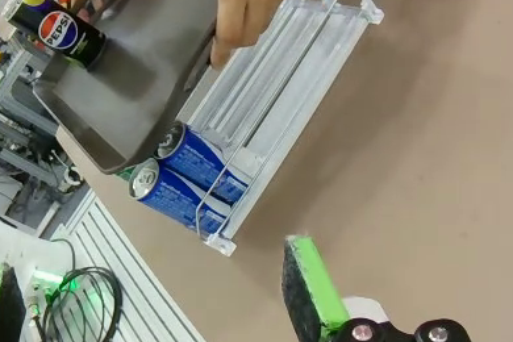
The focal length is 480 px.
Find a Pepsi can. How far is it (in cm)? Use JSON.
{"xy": [183, 151], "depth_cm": 53.5}
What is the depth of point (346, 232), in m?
0.485
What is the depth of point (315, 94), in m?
0.609
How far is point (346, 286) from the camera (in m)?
0.454
